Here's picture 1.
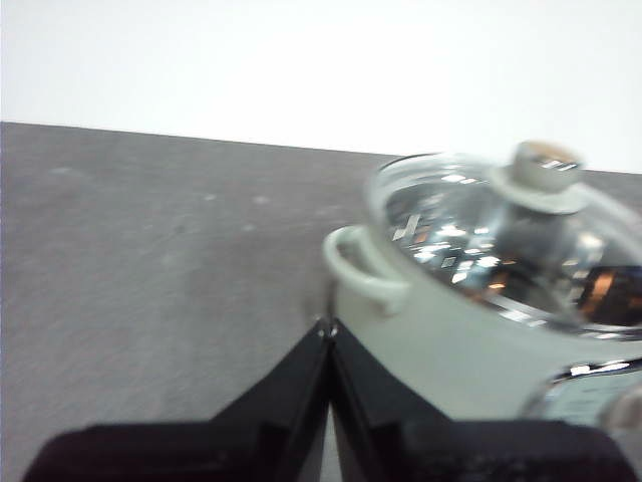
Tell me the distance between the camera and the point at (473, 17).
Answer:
The point at (473, 17) sits about 71.4 cm away.
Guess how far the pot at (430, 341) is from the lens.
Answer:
Roughly 28.2 cm from the viewpoint.
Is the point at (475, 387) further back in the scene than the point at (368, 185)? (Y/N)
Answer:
N
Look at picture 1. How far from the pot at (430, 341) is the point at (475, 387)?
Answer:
Around 3.7 cm.
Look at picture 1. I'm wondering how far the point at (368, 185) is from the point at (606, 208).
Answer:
Around 21.6 cm, point to point.
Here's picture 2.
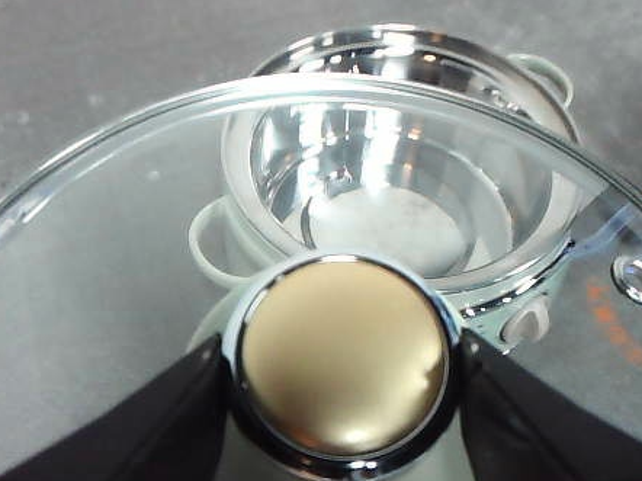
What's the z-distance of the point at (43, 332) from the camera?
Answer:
Its depth is about 48.6 cm.
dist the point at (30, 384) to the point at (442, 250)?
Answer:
It comes to 29.4 cm.
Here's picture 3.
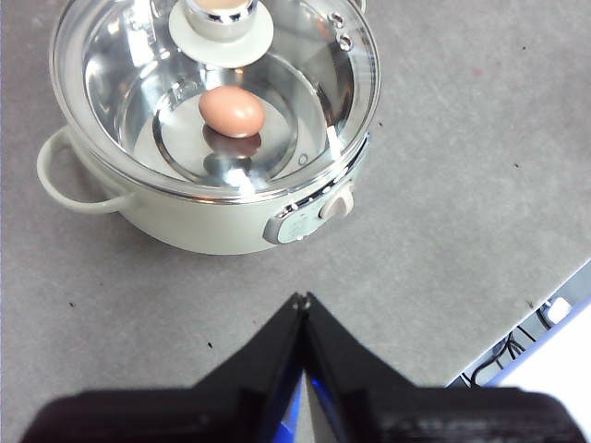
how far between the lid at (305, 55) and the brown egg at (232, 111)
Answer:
Close to 8.9 cm.
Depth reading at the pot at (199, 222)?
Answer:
Looks like 30.3 cm.
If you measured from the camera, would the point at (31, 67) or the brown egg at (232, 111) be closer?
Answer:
That would be the brown egg at (232, 111).
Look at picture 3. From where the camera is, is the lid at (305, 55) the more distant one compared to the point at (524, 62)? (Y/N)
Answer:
N
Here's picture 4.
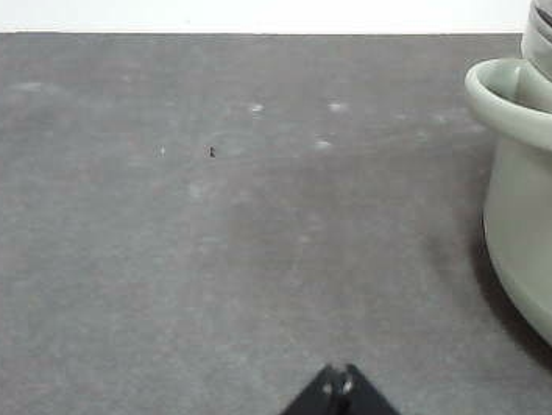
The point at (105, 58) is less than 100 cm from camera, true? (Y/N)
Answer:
Y
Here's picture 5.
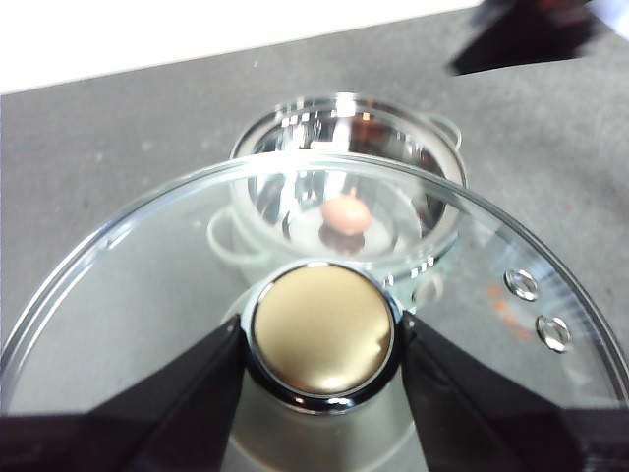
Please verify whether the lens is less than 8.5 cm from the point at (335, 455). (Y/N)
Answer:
N
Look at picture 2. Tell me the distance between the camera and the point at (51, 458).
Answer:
Depth: 8.6 cm.
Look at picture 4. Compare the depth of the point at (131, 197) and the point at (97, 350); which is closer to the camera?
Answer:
I'd say the point at (97, 350).
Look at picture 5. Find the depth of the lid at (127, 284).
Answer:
Roughly 49.5 cm from the viewpoint.
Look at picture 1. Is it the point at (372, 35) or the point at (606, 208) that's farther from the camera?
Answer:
The point at (372, 35) is further.
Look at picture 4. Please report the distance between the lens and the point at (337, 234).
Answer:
Close to 39.6 cm.
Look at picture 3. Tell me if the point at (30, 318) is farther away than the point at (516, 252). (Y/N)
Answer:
N
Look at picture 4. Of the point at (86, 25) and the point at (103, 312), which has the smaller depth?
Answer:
It looks like the point at (103, 312) is nearer.
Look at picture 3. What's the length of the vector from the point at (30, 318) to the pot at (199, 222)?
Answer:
18.9 cm
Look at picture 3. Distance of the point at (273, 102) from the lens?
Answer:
It's about 44.5 cm away.
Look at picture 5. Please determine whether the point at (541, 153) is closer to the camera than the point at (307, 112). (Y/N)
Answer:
N
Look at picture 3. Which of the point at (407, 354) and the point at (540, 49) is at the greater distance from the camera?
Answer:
My answer is the point at (540, 49).
